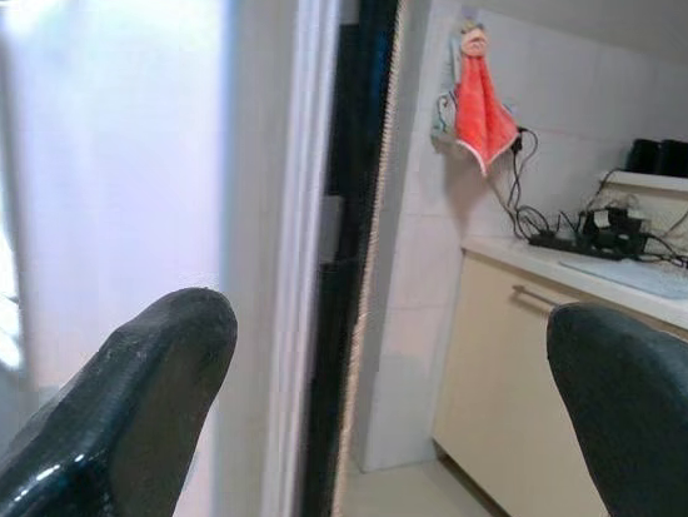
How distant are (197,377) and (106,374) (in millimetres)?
20

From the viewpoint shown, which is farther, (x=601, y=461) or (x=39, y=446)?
(x=601, y=461)

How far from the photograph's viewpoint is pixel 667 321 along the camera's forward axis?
0.88 m

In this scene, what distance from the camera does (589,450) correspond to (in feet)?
0.28

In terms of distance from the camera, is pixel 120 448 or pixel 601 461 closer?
pixel 120 448

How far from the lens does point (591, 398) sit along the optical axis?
0.09 meters

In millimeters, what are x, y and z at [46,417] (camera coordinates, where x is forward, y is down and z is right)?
(61, 19, -36)

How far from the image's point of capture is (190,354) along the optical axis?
0.08 meters

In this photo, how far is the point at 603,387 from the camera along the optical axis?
0.271 ft

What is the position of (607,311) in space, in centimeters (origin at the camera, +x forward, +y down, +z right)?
(9.2, 1.0, 4.8)

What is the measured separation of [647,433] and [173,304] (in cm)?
7.7

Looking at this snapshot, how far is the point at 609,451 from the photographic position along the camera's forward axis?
8.0 centimetres

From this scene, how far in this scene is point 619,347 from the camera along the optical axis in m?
0.08

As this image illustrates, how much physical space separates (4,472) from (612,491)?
0.277 ft

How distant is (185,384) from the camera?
0.259 feet

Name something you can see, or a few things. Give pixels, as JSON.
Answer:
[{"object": "red towel", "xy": [483, 110]}]
